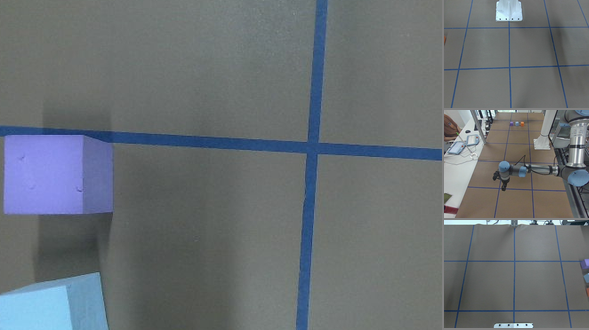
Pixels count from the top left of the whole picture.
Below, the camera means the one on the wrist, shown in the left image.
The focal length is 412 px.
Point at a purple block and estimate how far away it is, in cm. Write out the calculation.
Pixel: (56, 173)
Edges: (58, 135), (58, 214)
Apparent size = 214 - 135 = 79 px
Actual size ~ 6.0 cm
Depth = focal length * actual size / apparent size = 412 * 6.0 / 79 = 31.3 cm
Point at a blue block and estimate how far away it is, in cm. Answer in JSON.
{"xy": [49, 325], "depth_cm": 30.4}
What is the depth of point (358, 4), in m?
0.365
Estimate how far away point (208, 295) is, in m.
0.363
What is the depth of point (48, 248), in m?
0.369
